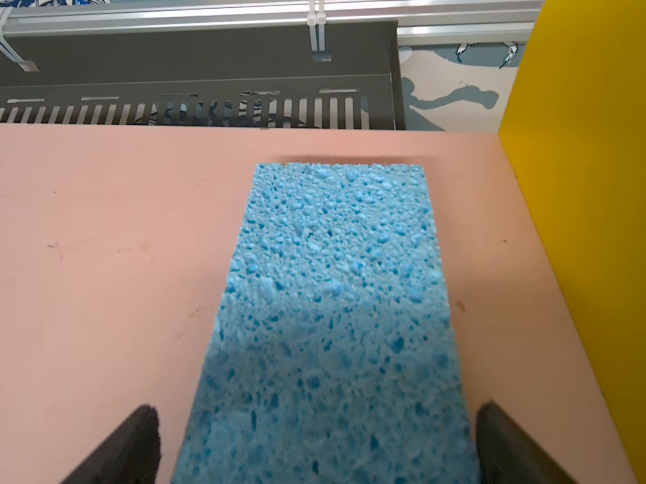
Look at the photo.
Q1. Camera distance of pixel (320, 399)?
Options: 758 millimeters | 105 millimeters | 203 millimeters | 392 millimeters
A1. 105 millimeters

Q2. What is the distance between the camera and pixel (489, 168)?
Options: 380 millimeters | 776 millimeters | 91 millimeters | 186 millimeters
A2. 186 millimeters

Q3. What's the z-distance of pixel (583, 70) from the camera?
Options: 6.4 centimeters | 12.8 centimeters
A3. 12.8 centimeters

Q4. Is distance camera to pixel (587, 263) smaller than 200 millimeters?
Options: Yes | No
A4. Yes

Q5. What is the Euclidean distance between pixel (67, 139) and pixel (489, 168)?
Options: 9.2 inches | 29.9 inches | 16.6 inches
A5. 9.2 inches

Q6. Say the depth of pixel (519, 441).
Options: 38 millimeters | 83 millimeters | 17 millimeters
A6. 83 millimeters

